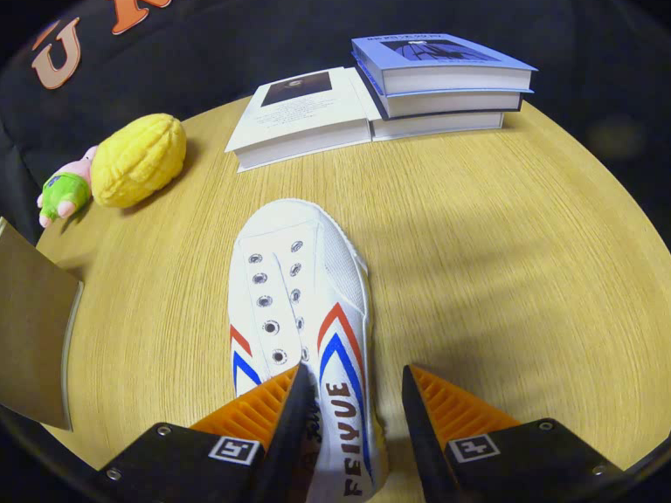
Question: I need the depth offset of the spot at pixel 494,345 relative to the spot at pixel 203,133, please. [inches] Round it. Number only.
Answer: -12

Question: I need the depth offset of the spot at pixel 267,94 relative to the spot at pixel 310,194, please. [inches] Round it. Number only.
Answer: 5

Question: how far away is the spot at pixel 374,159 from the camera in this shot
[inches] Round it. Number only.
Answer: 11

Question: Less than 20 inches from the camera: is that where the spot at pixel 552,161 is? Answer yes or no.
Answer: Yes.

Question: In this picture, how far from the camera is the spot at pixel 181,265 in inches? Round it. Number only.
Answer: 10

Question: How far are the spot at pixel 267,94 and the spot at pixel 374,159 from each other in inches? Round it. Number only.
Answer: 10

